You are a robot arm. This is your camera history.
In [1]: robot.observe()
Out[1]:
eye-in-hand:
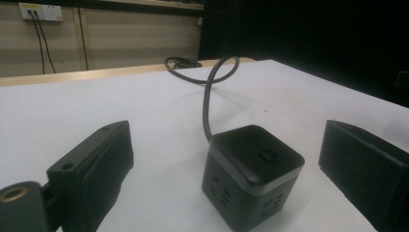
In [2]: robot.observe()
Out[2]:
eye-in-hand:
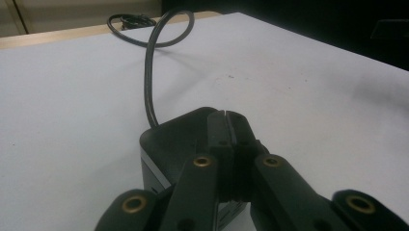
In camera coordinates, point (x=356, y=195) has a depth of 60 mm.
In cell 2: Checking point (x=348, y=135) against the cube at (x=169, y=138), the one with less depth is the cube at (x=169, y=138).
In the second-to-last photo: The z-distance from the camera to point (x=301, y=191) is 210 mm.
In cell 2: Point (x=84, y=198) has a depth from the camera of 144 mm.
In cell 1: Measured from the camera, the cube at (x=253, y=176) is 139 mm away.
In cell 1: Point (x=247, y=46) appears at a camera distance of 1208 mm.
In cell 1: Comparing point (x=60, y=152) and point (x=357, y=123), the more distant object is point (x=357, y=123).
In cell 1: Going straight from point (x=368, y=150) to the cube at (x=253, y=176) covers 76 mm.
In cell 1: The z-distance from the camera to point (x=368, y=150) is 72 mm.
